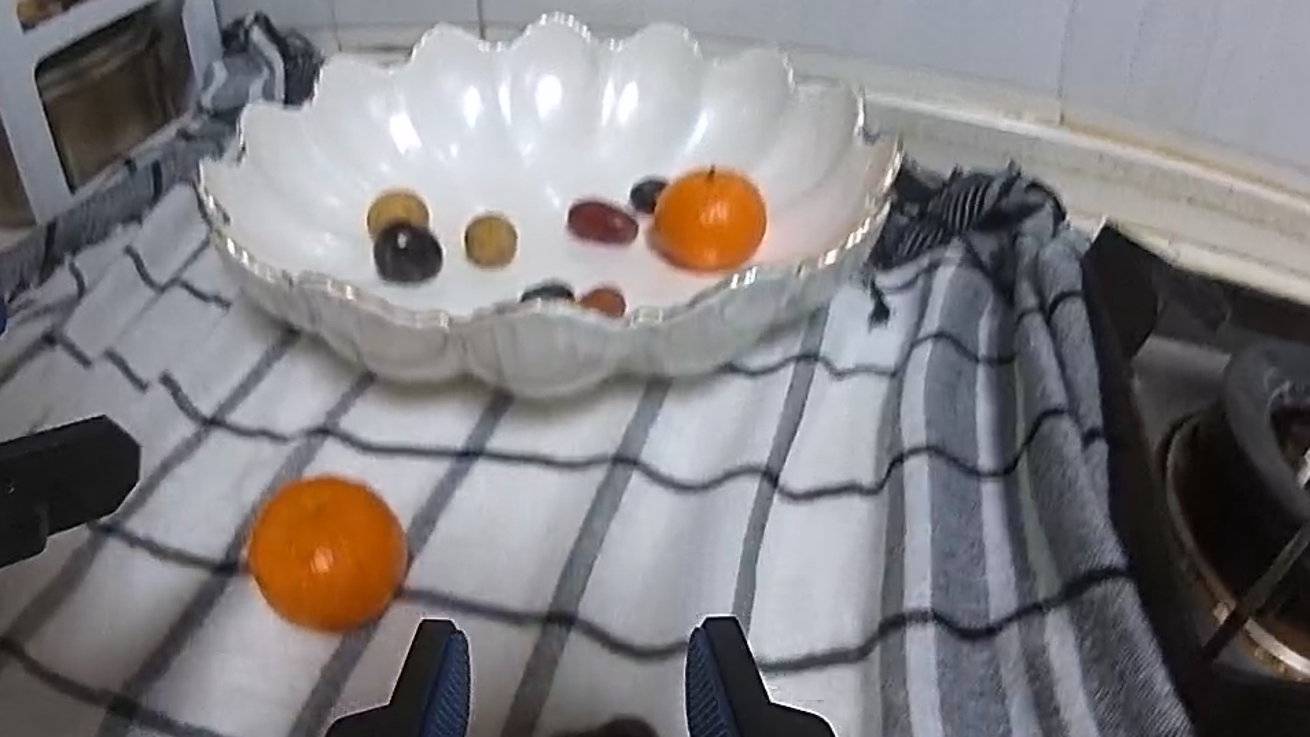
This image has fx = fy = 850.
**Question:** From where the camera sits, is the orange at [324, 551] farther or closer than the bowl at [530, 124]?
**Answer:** closer

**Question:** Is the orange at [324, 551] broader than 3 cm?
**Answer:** Yes

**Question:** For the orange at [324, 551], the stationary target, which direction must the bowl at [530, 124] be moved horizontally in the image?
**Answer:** left

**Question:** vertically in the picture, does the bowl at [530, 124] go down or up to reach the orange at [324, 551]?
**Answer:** down

